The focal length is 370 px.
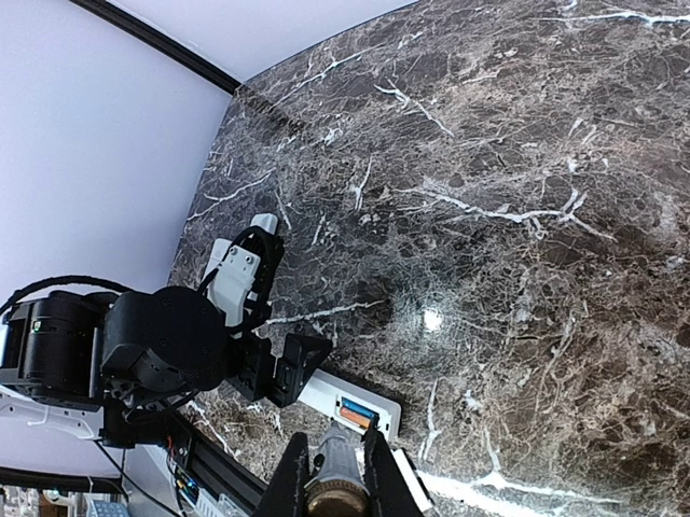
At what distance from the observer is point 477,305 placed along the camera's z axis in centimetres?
29.3

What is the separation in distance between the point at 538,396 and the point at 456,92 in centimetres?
32.3

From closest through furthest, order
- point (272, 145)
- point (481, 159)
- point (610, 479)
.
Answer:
1. point (610, 479)
2. point (481, 159)
3. point (272, 145)

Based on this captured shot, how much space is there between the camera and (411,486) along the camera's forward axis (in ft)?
0.890

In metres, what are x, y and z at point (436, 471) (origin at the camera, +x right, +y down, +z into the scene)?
(0.085, 0.178, 0.267)

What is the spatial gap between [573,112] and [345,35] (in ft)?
1.446

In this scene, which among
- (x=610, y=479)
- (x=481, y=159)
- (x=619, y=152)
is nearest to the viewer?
(x=610, y=479)

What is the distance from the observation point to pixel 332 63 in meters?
0.561

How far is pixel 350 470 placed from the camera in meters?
0.072

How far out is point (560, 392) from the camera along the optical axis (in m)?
0.225

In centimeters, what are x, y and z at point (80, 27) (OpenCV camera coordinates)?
(-56.0, -51.0, 56.6)

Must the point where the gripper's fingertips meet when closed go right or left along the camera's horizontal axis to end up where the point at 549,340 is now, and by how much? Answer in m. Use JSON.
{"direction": "right", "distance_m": 0.162}

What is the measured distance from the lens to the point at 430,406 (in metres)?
0.291

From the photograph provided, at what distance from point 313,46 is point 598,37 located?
51.5cm

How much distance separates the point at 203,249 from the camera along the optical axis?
64.9 centimetres

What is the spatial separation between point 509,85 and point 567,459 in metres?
0.351

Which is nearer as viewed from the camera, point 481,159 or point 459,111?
point 481,159

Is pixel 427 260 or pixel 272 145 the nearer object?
pixel 427 260

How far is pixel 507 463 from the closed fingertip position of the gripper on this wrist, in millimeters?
218

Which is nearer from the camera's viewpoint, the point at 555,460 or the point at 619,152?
the point at 555,460

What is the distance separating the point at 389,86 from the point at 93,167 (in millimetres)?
598

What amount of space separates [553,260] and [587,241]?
3.2 cm

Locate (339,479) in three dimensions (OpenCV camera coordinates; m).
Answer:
(0.001, 0.047, 0.068)

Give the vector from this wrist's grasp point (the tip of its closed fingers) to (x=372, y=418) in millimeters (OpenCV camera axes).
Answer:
(33, 88, 209)

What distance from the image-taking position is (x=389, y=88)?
1.470 ft

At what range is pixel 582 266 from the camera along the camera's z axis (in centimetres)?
24.1

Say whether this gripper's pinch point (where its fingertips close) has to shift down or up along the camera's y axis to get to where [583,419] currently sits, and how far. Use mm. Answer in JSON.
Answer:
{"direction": "down", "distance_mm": 63}
